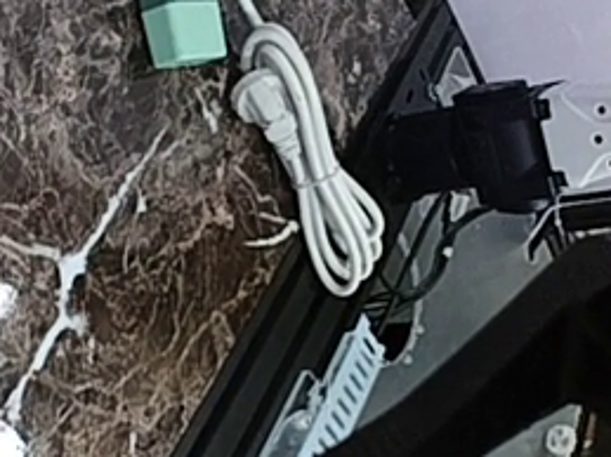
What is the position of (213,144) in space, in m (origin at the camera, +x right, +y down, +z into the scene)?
(-0.053, -0.048, 0.466)

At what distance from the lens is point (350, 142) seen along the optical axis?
58.5cm

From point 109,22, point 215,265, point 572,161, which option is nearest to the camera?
point 109,22

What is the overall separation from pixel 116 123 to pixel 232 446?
19.2 centimetres

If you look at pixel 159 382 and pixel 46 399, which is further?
pixel 159 382

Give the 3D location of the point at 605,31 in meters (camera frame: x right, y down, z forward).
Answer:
(0.281, -0.181, 0.708)

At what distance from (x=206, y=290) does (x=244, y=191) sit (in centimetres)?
6.9

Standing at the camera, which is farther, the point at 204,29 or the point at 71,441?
the point at 204,29

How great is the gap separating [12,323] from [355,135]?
0.316 meters

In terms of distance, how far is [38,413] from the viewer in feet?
1.149

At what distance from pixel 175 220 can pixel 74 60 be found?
10.3 cm

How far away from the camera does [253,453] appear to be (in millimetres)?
466

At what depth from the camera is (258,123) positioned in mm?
501

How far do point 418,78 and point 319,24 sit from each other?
0.432 ft

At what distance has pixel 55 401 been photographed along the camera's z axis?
0.358 meters

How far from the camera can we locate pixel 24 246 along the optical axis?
0.355m

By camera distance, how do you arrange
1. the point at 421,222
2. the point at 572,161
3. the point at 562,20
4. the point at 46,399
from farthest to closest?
the point at 562,20 → the point at 421,222 → the point at 572,161 → the point at 46,399

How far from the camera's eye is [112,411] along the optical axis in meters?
0.386

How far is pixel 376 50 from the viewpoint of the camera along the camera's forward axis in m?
0.631

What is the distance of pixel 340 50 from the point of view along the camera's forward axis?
23.10 inches

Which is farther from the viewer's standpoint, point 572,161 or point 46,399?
point 572,161

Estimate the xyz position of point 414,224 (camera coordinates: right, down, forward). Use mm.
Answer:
(85, -3, 632)

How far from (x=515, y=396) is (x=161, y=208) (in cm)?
34.0
